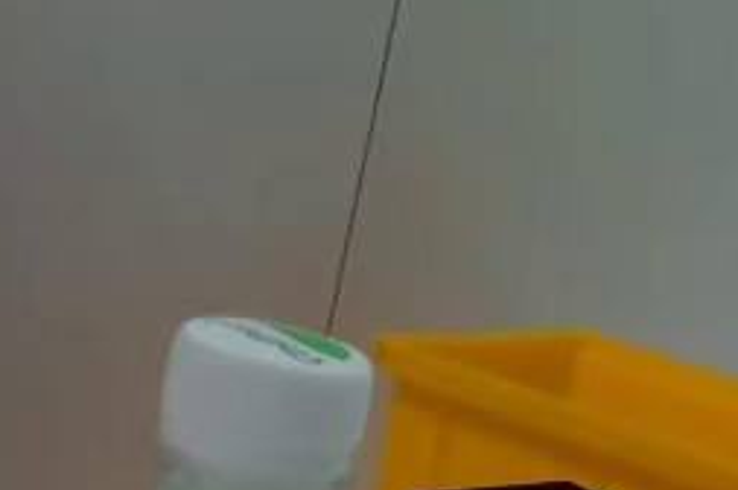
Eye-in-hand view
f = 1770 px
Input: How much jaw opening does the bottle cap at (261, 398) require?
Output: Around 3.1cm.
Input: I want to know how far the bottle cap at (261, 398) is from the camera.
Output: Around 26.1cm.
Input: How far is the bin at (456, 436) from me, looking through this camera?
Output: Around 59.7cm.
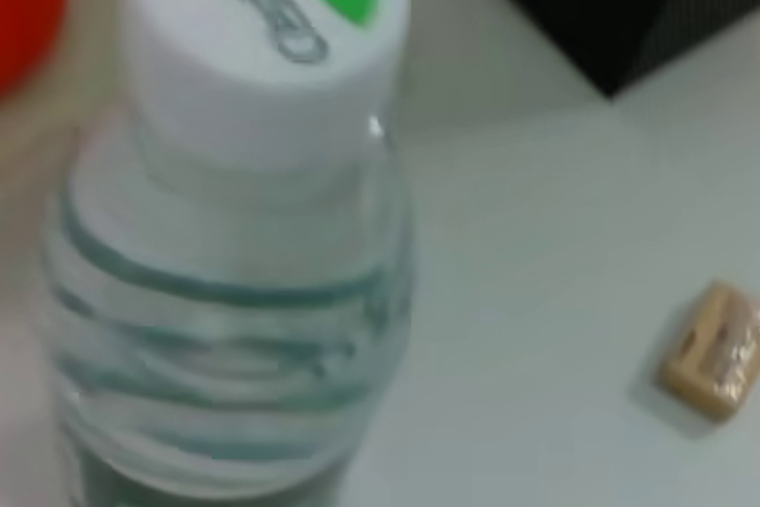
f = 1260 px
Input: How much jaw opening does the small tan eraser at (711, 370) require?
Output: Around 2.1cm.
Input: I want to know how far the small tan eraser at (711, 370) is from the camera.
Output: Around 32.4cm.
